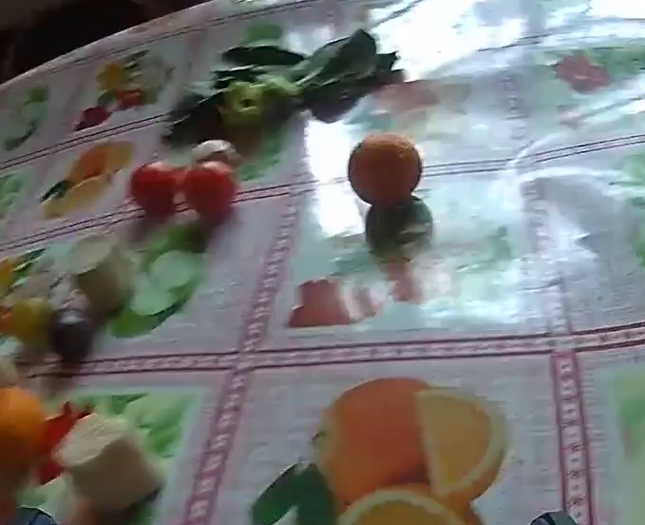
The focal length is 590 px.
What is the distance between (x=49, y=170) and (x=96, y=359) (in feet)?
0.872

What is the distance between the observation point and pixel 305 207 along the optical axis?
12.29 inches

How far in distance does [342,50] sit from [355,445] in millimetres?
291

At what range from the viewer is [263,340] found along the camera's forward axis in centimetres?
24.5

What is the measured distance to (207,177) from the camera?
0.318 m

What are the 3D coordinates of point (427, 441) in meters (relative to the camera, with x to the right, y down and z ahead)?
(0.036, 0.059, 0.187)

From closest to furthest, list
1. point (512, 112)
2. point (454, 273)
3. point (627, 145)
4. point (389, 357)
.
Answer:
1. point (389, 357)
2. point (454, 273)
3. point (627, 145)
4. point (512, 112)

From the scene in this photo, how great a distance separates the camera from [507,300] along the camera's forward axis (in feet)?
0.737

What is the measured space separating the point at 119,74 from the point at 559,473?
501 mm

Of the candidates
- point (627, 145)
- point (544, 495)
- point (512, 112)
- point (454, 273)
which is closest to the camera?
point (544, 495)

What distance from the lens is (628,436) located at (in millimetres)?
164

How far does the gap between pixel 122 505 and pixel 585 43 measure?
0.379 metres

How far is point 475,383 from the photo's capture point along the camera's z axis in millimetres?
199

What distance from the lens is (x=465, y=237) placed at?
0.853 ft

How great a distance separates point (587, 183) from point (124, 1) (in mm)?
1716

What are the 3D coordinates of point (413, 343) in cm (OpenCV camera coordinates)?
(3.5, 3.1, 22.1)

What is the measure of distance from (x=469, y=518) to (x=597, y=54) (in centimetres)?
30.7

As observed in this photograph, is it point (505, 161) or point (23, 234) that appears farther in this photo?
point (23, 234)

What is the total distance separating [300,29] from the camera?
0.468m

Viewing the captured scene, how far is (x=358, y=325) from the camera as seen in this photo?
9.32 inches

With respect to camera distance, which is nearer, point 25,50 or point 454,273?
point 454,273

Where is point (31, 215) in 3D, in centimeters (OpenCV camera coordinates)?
(-22.7, -4.3, 42.0)
